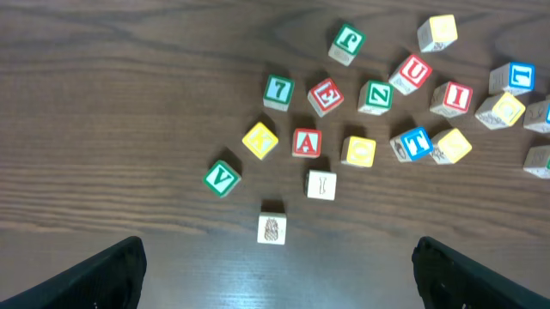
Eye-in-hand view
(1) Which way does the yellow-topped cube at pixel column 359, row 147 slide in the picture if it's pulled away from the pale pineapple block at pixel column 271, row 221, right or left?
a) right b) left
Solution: a) right
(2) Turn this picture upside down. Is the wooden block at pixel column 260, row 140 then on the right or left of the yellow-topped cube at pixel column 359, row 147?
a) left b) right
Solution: b) right
